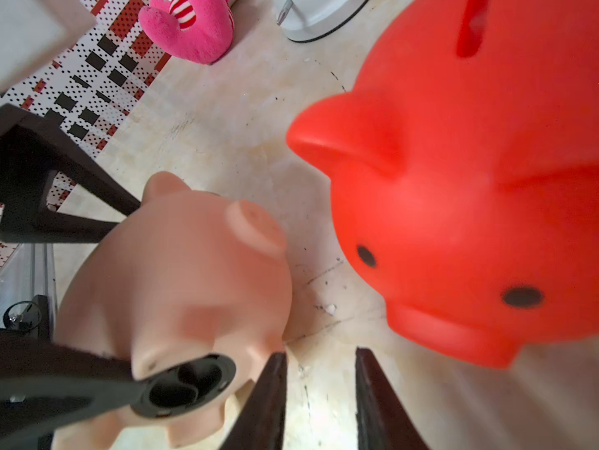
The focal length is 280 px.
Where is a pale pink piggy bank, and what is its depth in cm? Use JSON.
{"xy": [180, 290], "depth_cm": 10.8}
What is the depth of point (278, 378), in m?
0.085
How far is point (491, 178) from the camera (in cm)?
6.0
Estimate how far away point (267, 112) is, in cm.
27.4
